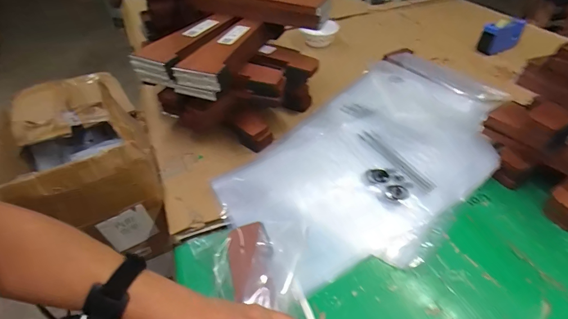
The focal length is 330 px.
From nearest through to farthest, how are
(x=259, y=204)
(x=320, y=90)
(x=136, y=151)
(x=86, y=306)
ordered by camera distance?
1. (x=86, y=306)
2. (x=136, y=151)
3. (x=259, y=204)
4. (x=320, y=90)

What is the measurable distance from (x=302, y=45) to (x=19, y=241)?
84.4cm

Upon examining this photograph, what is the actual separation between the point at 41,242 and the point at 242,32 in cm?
48.4

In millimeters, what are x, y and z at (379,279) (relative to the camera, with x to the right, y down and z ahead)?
(134, 170, 462)

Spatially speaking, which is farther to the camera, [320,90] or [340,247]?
[320,90]

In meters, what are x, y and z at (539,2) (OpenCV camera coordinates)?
(1.093, -0.673, 1.407)

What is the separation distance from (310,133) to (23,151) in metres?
0.564

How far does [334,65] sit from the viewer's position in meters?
1.030

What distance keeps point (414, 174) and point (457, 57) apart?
0.475 meters

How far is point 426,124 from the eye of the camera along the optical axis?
68.9cm

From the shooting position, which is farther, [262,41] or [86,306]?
[262,41]

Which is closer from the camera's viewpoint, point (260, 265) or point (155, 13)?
point (260, 265)

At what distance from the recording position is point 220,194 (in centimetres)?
57.6

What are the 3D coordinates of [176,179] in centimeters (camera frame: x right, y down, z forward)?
(-20.7, 3.8, 63.1)

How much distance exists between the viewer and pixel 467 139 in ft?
2.106

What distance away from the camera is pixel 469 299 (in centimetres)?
44.0

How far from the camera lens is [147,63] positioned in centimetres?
57.6

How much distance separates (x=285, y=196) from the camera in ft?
1.855

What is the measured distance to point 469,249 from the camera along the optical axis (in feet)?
1.606

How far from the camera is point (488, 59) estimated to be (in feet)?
2.872

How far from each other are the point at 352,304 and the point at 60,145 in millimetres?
652

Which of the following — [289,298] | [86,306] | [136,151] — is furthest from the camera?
[136,151]

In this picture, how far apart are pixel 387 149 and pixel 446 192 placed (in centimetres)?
13.5
